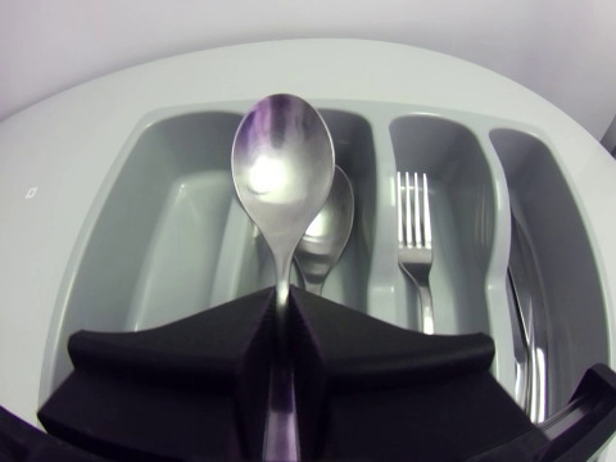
### Is the spot at (164,128) more in the foreground than the spot at (89,329)?
a: No b: Yes
a: No

### Along the viewing direction, how far away is the organizer near (171,244)?
a: 176 millimetres b: 101 millimetres
a: 176 millimetres

### What's the range from the camera to the spot at (345,275)?
a: 44 millimetres b: 102 millimetres c: 67 millimetres d: 155 millimetres
d: 155 millimetres

### The spot at (496,306) is how far from the camera?
a: 124 millimetres b: 69 millimetres
a: 124 millimetres

### Does the spot at (508,334) appear closer to the camera than the spot at (531,148) in this picture?
a: Yes b: No
a: Yes

### what is distance of the spot at (419,282) to the camera
a: 536 millimetres b: 229 millimetres c: 350 millimetres d: 150 millimetres
d: 150 millimetres

